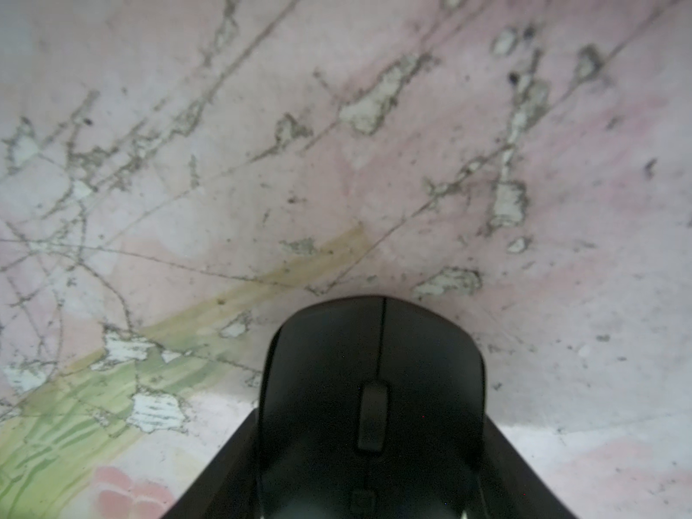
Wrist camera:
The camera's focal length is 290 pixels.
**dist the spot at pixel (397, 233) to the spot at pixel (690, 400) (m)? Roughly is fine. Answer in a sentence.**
They're about 0.10 meters apart.

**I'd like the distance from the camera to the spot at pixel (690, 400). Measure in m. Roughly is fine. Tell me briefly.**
About 0.08 meters.

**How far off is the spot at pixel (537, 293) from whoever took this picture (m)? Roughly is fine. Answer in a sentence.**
It's 0.07 meters away.

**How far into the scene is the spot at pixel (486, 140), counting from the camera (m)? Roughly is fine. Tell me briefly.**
About 0.06 meters.

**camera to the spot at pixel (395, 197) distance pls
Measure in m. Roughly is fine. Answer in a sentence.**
Its depth is about 0.07 meters.

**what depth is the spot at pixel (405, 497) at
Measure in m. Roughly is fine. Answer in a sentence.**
I'd say 0.07 meters.

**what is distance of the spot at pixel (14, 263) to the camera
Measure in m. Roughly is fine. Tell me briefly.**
Maybe 0.09 meters.

